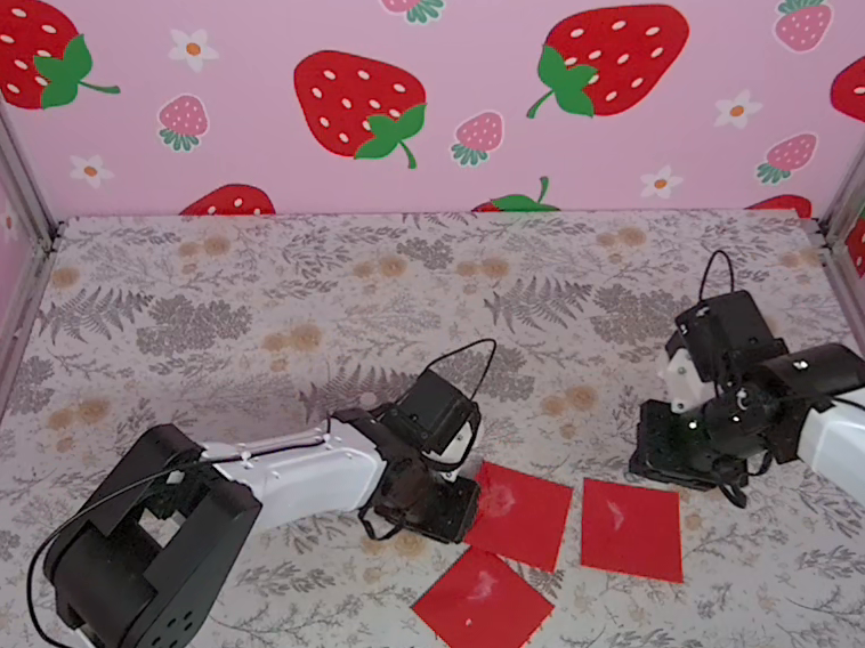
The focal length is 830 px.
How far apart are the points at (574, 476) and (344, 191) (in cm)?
53.2
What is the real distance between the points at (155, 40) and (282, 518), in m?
0.697
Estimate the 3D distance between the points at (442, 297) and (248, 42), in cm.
42.3
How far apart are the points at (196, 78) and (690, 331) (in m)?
0.711
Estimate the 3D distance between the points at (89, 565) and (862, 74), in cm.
108.8
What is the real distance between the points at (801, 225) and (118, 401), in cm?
100.9
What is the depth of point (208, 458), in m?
0.543
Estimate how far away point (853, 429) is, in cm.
54.8
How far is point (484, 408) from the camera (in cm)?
104.0
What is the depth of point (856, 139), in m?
1.164
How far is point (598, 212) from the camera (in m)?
1.265
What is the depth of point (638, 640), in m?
0.859
